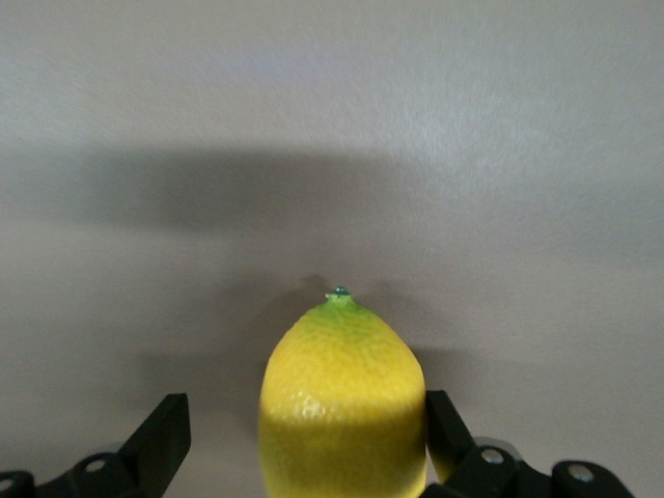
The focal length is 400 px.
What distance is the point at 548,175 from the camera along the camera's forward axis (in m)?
0.15

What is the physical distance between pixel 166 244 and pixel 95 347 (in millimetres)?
59

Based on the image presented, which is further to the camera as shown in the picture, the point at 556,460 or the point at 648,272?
the point at 556,460

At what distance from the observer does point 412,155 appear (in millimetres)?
152

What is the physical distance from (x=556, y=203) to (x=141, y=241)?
166mm

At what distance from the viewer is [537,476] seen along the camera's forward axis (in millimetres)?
103

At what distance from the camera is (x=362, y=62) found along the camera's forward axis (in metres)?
0.15

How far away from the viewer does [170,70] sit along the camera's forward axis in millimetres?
149

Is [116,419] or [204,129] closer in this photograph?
[204,129]

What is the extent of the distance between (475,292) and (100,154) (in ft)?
0.52

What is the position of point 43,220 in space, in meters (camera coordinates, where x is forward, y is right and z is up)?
(0.164, -0.120, 0.012)

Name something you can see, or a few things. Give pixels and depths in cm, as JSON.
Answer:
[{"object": "lemon", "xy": [342, 406], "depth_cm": 11.8}]

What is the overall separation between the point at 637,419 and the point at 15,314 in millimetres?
275

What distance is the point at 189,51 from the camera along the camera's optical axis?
0.484 ft

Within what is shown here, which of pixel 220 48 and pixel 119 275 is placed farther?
pixel 119 275

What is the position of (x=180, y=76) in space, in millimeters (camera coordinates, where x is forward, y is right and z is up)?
(150, -58, 65)

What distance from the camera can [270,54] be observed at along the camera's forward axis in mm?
147

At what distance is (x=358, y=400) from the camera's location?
4.70 inches
